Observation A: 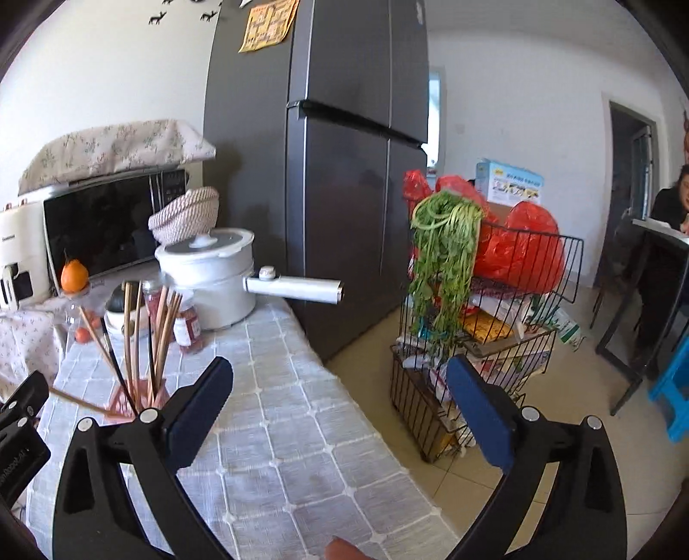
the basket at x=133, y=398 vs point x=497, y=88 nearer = the basket at x=133, y=398
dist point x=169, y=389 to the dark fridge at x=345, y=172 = 67.8 cm
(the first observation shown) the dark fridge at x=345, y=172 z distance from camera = 70.3 cm
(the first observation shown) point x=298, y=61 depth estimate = 48.5 cm
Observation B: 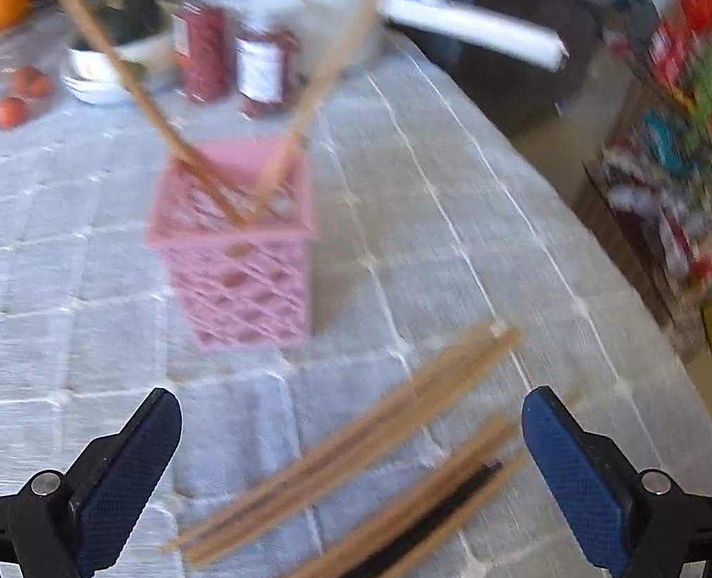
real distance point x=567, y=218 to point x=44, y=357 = 42.8 cm
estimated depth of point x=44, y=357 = 22.9 cm
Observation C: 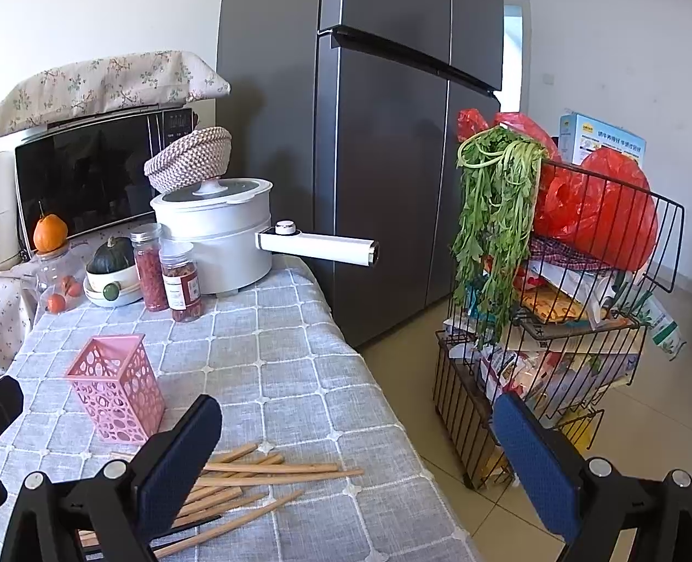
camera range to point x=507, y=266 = 33.3 cm
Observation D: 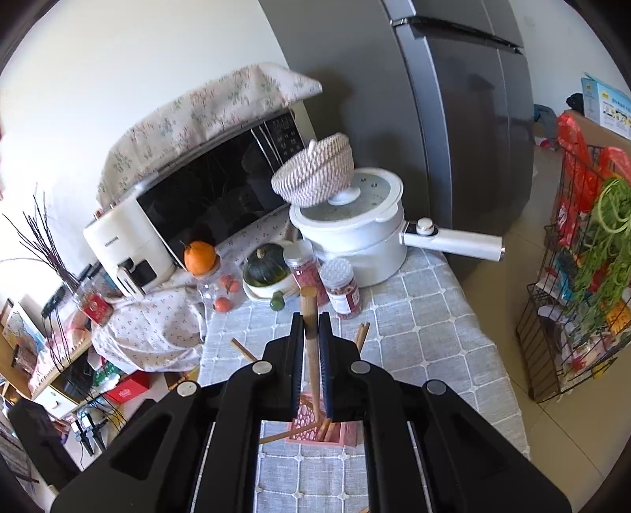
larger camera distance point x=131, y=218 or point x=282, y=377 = point x=131, y=218
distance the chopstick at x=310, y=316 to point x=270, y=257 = 42.8 cm
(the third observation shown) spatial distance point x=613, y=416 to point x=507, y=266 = 73.6 cm
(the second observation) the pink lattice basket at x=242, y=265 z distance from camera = 19.2 cm
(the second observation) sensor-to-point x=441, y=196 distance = 35.2 cm
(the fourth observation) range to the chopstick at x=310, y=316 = 12.4 cm
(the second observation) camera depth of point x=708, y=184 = 34.0 cm
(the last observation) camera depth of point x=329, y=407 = 6.8 cm
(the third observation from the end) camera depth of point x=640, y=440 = 22.6 cm
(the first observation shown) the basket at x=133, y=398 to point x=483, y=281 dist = 53.0 cm
